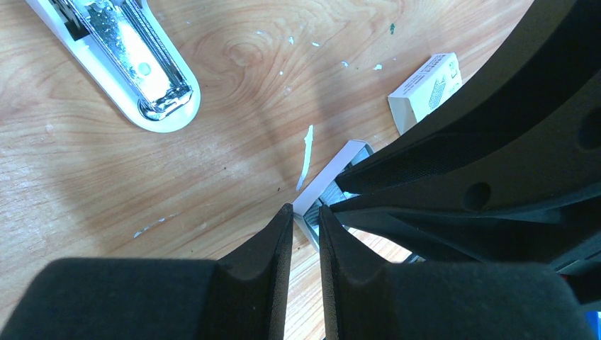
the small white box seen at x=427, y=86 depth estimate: 182 millimetres
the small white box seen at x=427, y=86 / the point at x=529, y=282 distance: 169 millimetres
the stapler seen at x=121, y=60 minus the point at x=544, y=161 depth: 28 millimetres
